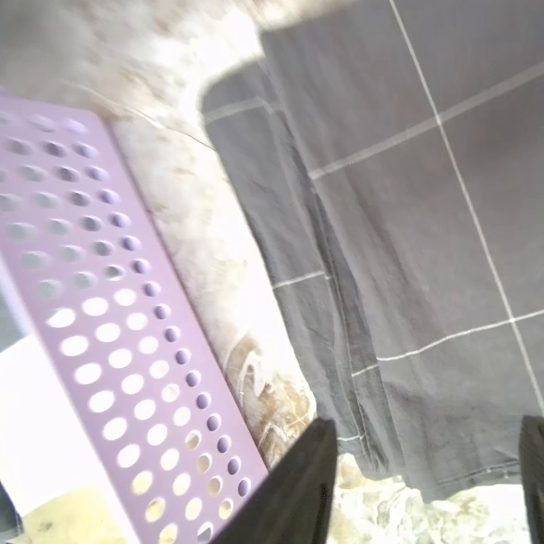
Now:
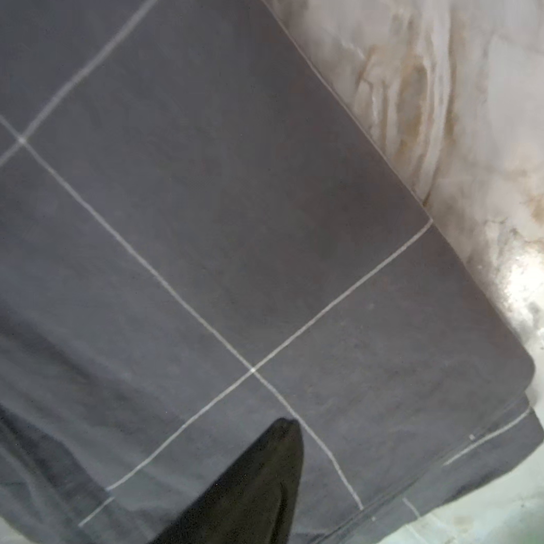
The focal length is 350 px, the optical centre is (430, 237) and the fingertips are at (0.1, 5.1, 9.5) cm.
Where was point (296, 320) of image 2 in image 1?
out of view
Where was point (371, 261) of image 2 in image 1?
out of view
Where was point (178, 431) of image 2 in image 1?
[439, 340]
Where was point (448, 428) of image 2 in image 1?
out of view
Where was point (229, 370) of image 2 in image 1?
[494, 313]
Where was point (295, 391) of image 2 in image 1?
[535, 347]
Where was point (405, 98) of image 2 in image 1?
out of view
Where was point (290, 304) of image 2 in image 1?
out of view
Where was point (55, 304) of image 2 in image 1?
[409, 226]
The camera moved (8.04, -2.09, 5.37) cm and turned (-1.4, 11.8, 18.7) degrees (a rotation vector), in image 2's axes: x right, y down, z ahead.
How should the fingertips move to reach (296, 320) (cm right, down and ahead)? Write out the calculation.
Match in image 1: out of view, so can't triangulate
Depth by eye ~ 12.7 cm
Right of the camera ~ -4.9 cm
Down from the camera ~ 2.8 cm
Offset = (right, down, depth) - fingertips = (-4.9, 2.8, 12.7) - (0.1, 5.1, 9.5) = (-5.0, -2.3, 3.2) cm
Between the fingers? no
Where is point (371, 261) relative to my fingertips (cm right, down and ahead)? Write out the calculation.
Match in image 1: out of view, so can't triangulate
Depth by eye ~ 12.2 cm
Right of the camera = (x - centre x) * depth / focal length = (371 - 430) * 12.2 / 350 = -2.1 cm
Down from the camera = (y - centre y) * depth / focal length = (261 - 237) * 12.2 / 350 = 0.8 cm
Offset = (right, down, depth) - fingertips = (-2.1, 0.8, 12.2) - (0.1, 5.1, 9.5) = (-2.2, -4.3, 2.7) cm
Between the fingers? no
